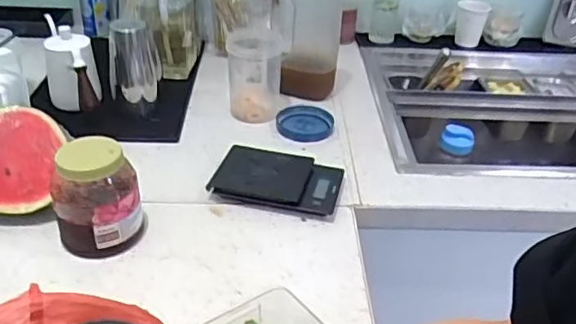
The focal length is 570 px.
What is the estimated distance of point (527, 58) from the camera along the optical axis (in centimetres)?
134.5

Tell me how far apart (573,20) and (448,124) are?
46.6cm

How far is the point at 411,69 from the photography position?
1.32 m

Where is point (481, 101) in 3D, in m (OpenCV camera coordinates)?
(0.398, -0.125, 1.177)

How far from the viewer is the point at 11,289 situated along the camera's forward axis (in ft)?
2.33

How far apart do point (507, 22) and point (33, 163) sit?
1.07 m

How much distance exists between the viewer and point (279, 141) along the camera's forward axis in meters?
0.98

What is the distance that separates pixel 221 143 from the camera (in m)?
1.00

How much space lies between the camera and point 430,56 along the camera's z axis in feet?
4.39

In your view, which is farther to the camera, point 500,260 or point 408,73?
point 408,73

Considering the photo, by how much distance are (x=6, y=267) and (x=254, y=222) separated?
325mm

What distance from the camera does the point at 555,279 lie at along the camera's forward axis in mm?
324

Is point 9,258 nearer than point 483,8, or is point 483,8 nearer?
point 9,258

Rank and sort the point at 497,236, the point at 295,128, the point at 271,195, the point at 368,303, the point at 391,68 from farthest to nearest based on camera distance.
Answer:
1. the point at 391,68
2. the point at 295,128
3. the point at 497,236
4. the point at 271,195
5. the point at 368,303

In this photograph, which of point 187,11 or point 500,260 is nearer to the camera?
point 500,260

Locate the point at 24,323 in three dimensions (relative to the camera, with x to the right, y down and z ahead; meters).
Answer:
(-0.189, 0.116, 0.412)

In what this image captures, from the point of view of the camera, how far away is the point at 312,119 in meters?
1.06

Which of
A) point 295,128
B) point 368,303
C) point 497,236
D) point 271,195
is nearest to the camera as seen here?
point 368,303

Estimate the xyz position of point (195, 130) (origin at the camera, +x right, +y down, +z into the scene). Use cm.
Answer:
(-16.5, -5.6, 101.8)

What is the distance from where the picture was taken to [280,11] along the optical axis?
1.10 metres

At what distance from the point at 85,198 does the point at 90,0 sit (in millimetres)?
741

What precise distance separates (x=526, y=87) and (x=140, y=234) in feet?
3.15

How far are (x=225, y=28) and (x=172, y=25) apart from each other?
0.480ft
